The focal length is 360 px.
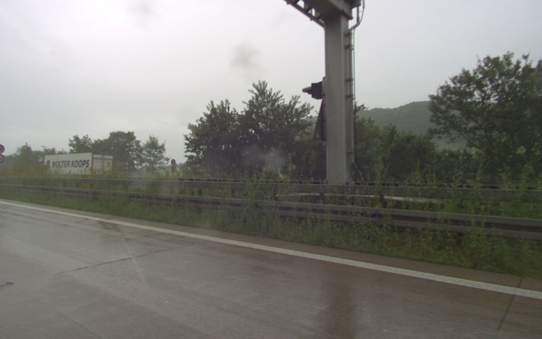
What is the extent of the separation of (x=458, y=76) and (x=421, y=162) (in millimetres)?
23464

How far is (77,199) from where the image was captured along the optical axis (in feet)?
45.2

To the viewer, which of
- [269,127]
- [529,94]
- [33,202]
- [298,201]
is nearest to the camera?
[298,201]

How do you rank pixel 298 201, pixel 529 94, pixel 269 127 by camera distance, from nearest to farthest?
pixel 298 201 < pixel 529 94 < pixel 269 127

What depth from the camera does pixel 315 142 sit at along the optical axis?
1352 inches

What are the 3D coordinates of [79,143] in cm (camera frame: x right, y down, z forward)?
(-3730, -479, 6771)

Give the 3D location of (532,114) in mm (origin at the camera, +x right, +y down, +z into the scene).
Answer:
(16188, -3330, 24208)

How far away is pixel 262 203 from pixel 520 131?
24531 mm

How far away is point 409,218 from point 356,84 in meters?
3.61

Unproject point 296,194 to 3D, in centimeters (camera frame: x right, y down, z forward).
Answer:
(57, 58, 874)

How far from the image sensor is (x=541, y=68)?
81.5 ft

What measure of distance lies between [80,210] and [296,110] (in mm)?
29562

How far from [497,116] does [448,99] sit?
10.9 ft

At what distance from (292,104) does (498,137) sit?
1931 centimetres

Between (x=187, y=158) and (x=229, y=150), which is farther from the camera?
(x=187, y=158)

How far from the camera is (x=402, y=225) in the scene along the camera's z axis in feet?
22.4

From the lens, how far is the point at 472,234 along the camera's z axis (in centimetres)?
644

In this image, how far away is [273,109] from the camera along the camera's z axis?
3867 cm

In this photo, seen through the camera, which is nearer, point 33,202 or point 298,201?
point 298,201

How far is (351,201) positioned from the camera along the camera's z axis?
7.98 meters

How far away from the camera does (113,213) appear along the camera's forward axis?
11.9 metres

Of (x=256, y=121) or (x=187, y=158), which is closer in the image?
(x=256, y=121)

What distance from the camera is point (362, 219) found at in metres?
7.02
